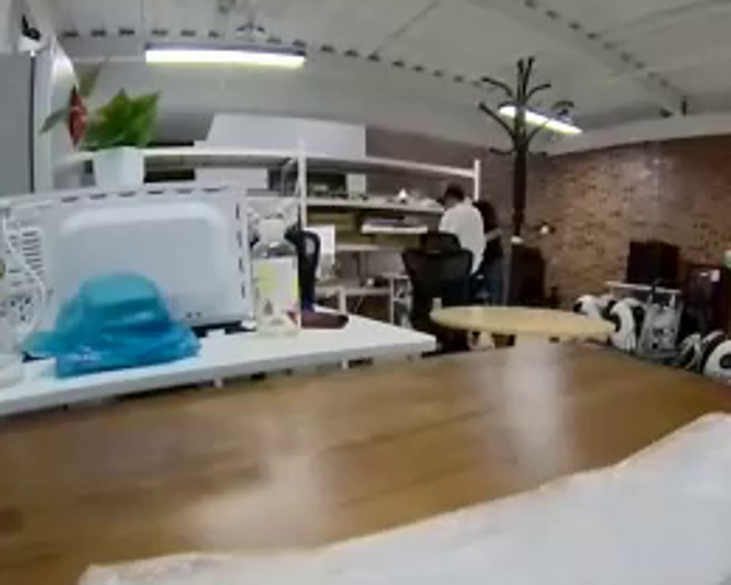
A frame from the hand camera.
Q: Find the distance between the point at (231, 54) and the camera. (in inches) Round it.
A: 111 in
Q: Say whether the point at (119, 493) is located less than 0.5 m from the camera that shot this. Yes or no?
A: Yes
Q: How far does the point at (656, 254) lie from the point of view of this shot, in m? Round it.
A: 3.68 m
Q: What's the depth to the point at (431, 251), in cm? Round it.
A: 272 cm
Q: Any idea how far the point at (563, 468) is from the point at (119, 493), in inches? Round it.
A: 12 in
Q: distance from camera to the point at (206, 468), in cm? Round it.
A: 27 cm
